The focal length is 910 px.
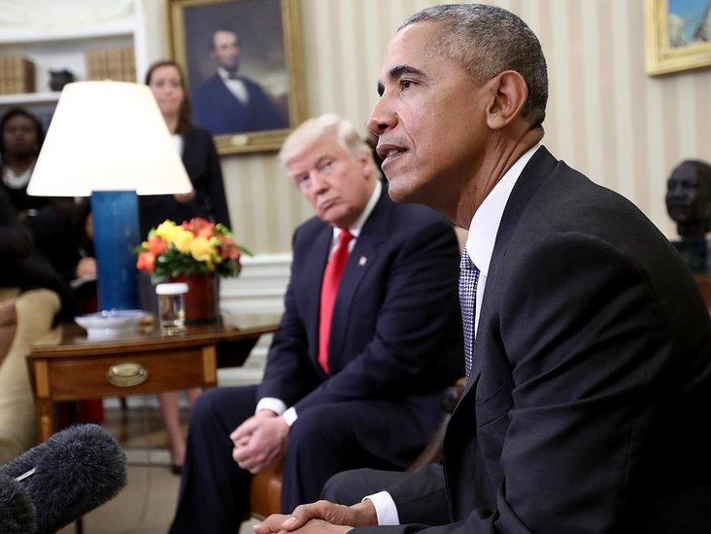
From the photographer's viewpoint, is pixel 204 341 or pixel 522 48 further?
pixel 204 341

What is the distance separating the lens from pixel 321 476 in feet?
7.99

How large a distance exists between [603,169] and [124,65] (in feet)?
10.2

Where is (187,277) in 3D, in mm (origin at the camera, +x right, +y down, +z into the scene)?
(-583, 37, 3193)

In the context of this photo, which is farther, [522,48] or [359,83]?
[359,83]

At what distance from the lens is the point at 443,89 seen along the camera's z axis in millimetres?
1428

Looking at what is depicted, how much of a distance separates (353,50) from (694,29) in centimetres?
207

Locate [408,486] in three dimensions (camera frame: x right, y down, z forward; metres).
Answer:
(0.10, 0.41, 1.71)

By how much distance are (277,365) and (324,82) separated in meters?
3.00

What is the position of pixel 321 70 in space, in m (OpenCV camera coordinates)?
(-0.21, -1.21, 5.61)

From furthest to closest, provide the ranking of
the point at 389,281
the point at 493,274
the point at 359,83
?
the point at 359,83, the point at 389,281, the point at 493,274

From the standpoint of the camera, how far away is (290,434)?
8.28 ft

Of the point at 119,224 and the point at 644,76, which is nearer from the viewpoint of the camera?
the point at 119,224

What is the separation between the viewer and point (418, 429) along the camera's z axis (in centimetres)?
258

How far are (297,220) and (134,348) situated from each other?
2.88m

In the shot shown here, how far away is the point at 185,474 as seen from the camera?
276 cm

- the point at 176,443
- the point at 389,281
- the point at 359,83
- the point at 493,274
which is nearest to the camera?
the point at 493,274

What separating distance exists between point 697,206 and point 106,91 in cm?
247

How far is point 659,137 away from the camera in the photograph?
4473 millimetres

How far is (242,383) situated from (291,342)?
296 centimetres

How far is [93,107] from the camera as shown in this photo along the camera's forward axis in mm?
3093

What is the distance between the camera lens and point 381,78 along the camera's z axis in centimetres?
151

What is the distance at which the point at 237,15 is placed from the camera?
5.56 m
